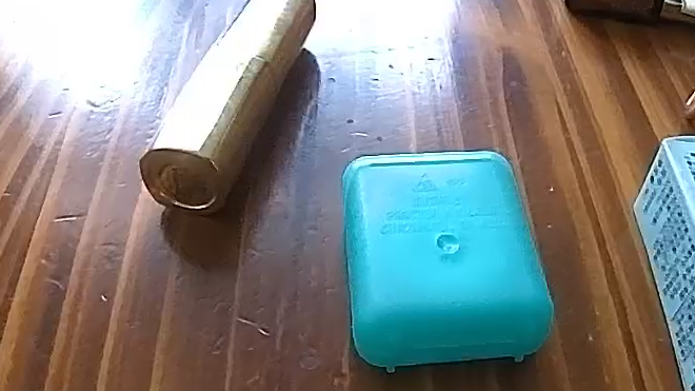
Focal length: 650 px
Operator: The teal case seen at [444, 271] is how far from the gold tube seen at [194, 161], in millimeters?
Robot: Approximately 62mm.
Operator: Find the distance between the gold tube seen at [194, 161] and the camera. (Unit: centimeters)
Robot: About 14.1cm.
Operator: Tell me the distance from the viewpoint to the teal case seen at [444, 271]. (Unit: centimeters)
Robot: The depth is 12.5cm.
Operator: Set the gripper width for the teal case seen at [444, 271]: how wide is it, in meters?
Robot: I'd estimate 0.038m.
